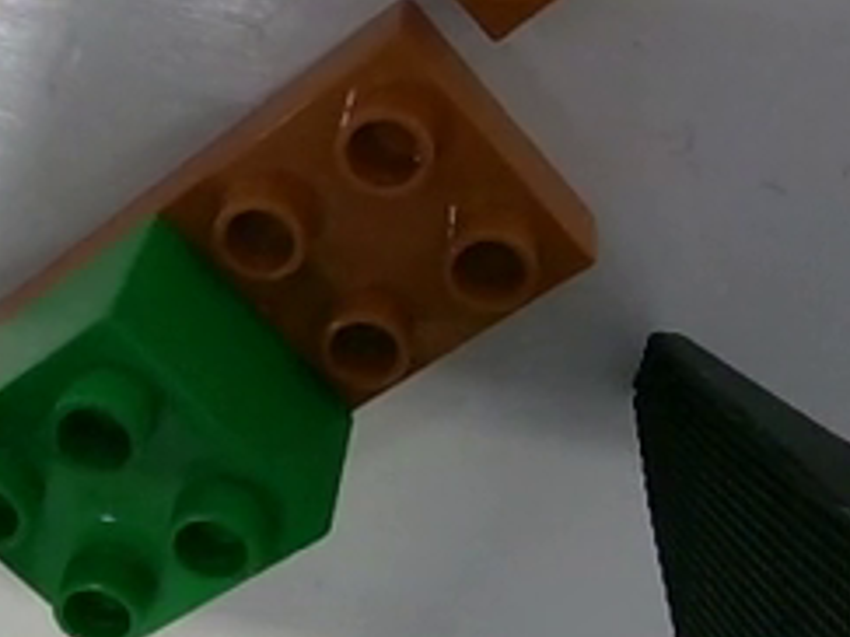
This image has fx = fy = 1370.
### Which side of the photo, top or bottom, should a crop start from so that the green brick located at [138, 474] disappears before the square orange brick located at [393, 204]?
bottom

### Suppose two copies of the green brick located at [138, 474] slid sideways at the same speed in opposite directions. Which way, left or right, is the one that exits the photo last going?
right

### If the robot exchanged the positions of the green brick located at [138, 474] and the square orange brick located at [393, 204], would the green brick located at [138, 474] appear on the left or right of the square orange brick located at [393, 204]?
right

